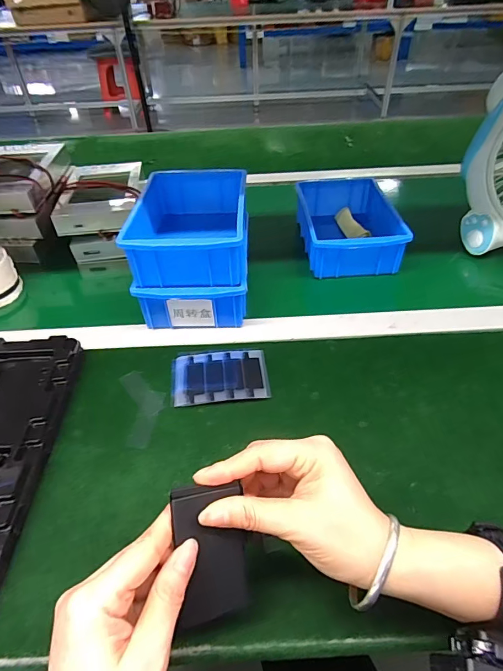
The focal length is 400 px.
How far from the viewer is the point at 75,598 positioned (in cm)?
20.6

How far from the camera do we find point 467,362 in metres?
0.46

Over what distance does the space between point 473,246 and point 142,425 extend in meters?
0.55

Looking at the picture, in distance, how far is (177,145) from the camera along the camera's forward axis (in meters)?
1.01

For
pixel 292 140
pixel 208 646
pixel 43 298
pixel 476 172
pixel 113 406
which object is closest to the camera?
pixel 208 646

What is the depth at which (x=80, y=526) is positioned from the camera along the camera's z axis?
0.34 metres

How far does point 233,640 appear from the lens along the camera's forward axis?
0.909ft

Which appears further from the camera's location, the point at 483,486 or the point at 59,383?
the point at 59,383

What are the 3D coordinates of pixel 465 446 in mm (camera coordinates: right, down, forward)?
(205, 107, 386)

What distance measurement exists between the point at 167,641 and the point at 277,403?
24.1 centimetres

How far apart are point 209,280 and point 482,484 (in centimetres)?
33.5

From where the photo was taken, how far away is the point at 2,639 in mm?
280

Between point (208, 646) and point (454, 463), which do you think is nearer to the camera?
point (208, 646)

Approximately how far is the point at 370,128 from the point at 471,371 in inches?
33.01

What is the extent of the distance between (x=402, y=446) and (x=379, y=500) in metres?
0.06

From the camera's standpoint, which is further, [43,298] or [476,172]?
[43,298]

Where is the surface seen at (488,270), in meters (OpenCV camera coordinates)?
(0.383, -0.105, 0.648)

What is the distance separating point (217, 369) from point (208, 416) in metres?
0.06

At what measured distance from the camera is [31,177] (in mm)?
614

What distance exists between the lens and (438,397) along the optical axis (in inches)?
16.72

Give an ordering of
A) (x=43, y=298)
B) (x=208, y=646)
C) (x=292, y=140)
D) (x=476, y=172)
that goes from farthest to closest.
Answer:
(x=292, y=140) → (x=43, y=298) → (x=476, y=172) → (x=208, y=646)

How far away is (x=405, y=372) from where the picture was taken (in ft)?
1.46

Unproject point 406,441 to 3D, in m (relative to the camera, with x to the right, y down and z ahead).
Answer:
(0.149, 0.102, 0.386)
